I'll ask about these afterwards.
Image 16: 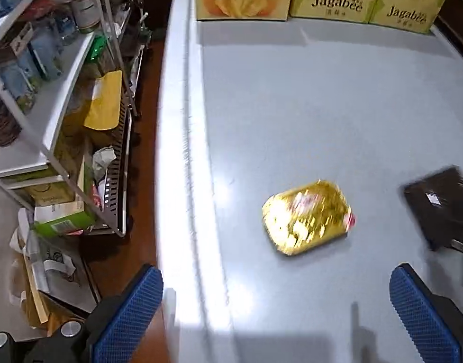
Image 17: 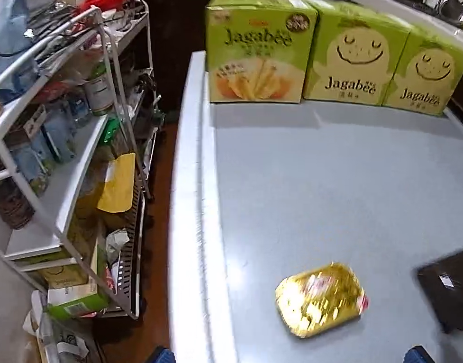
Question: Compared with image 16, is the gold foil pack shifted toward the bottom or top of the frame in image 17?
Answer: bottom

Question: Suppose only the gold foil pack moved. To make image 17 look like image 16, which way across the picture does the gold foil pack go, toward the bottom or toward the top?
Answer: toward the top

